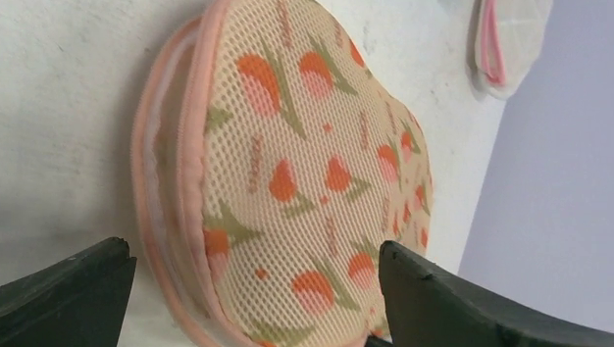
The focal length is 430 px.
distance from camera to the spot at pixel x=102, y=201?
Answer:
The depth is 6.6 in.
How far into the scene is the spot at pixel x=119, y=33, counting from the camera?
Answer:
It's about 6.4 in away.
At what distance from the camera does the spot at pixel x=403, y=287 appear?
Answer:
4.8 in, roughly.
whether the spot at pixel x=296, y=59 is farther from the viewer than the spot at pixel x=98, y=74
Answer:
yes
